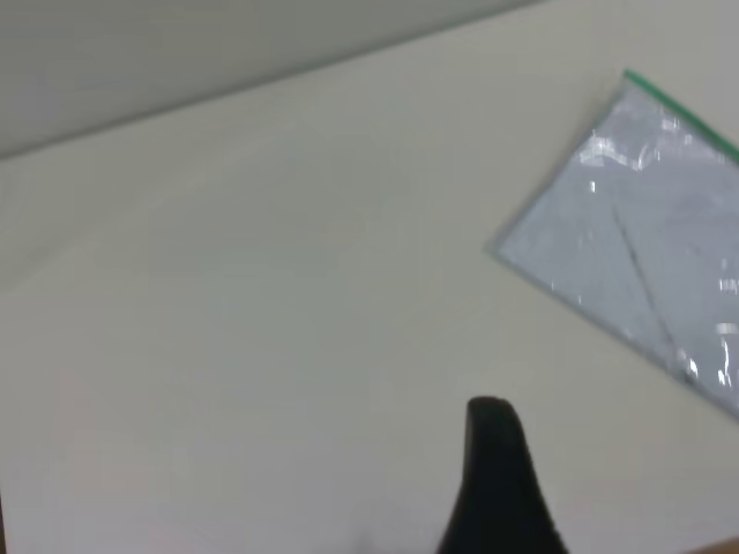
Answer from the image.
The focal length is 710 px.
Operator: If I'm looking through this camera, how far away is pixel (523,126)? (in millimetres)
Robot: It's about 735 mm away.
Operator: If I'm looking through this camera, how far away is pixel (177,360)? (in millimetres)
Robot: It's about 675 mm away.
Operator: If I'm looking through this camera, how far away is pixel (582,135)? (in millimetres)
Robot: It's about 727 mm away.
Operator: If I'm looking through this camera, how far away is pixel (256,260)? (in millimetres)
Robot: It's about 705 mm away.
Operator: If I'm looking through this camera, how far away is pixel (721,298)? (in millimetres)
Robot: It's about 662 mm away.
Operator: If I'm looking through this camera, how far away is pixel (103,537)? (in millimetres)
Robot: It's about 622 mm away.
